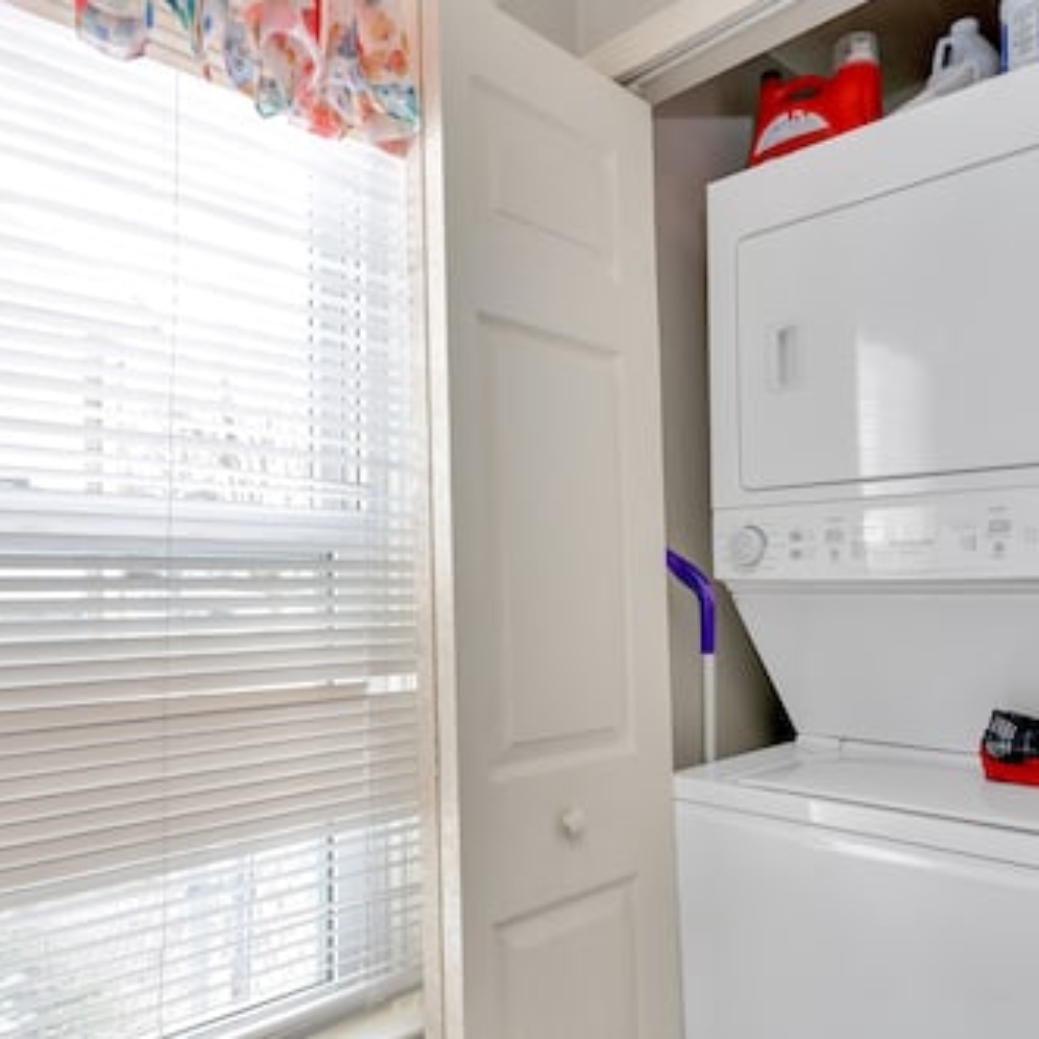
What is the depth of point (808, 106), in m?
1.73
